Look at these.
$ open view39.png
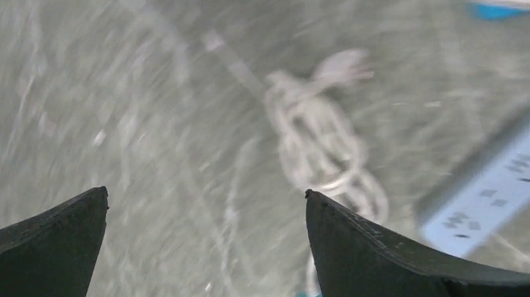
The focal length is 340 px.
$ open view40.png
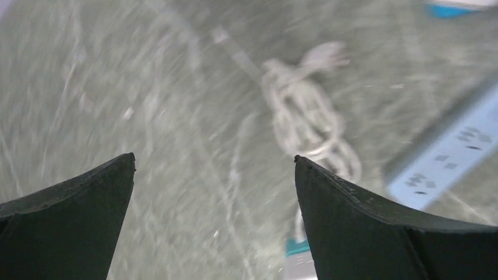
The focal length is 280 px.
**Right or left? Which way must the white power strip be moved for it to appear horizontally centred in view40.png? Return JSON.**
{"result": "left"}

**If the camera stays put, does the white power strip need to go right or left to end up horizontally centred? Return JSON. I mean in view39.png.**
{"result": "left"}

